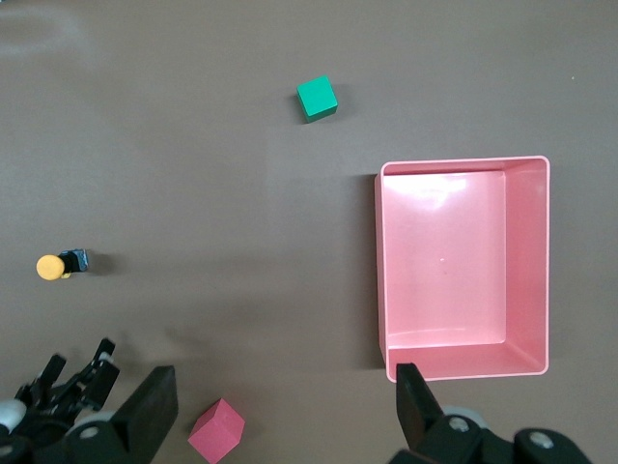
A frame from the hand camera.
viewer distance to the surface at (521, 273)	598 mm
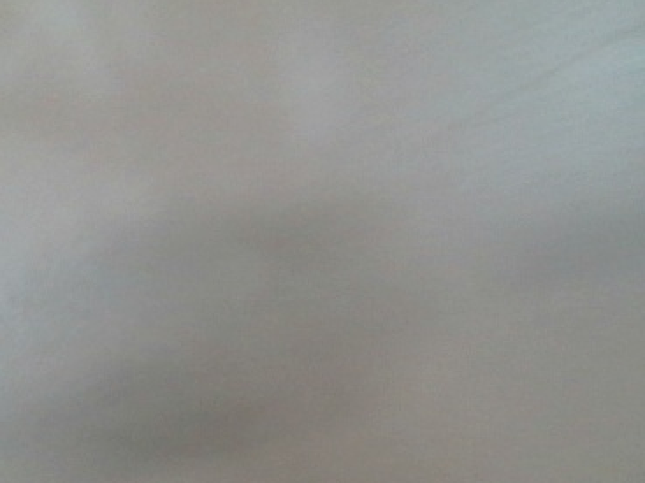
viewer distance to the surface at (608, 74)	361 mm
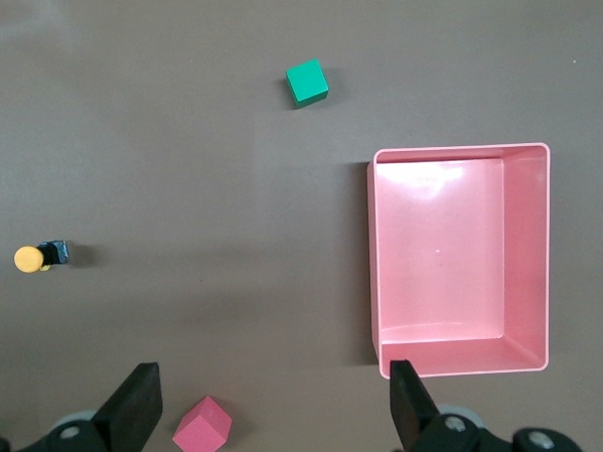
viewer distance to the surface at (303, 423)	657 mm
